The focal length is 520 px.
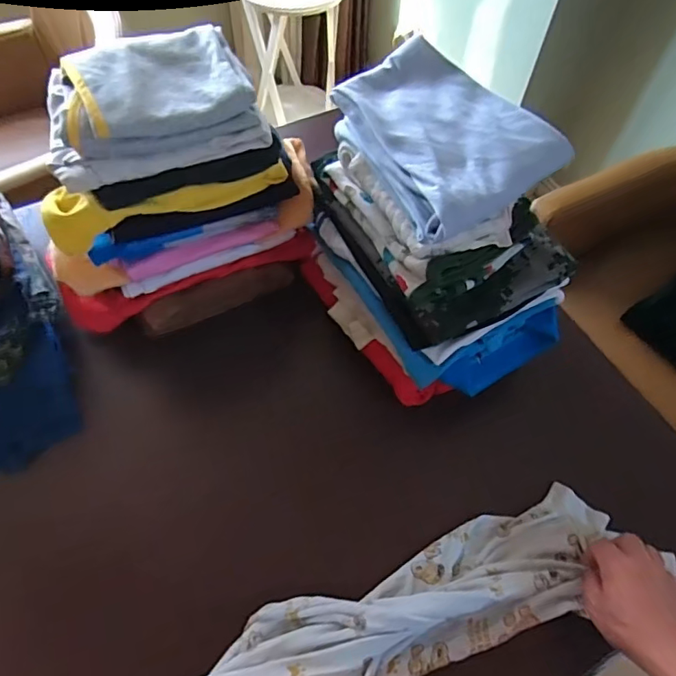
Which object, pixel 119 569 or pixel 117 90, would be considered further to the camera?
pixel 119 569

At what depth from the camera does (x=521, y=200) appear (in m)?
0.589

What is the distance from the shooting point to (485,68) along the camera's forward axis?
170.6cm

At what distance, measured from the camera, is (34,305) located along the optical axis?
71.9 cm

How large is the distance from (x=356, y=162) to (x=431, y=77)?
12.9 cm

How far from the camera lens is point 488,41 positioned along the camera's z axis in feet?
5.378

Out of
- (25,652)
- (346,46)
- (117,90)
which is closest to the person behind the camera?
(117,90)

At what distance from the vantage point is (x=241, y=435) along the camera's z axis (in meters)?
0.943

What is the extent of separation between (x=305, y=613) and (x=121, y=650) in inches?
14.47

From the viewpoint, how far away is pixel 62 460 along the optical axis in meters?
0.795

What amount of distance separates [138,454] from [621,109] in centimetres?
184.3

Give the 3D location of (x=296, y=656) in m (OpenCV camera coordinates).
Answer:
(-0.043, 0.332, 0.547)

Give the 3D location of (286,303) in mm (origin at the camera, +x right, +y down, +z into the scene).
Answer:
(-93, -61, 936)

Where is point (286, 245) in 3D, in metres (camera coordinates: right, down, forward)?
(-0.074, -0.133, 0.753)

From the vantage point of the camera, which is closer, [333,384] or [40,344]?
[40,344]

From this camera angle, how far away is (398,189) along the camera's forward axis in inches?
21.05

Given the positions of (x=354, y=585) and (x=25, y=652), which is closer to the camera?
(x=25, y=652)

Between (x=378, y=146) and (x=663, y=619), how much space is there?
1.741ft

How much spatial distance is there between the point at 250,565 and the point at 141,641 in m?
0.193

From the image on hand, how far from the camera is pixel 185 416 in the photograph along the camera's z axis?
3.007ft

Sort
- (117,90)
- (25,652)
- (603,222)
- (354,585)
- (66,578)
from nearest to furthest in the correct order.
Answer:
(117,90), (25,652), (66,578), (354,585), (603,222)

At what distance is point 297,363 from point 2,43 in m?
1.301

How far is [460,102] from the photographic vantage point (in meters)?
0.568
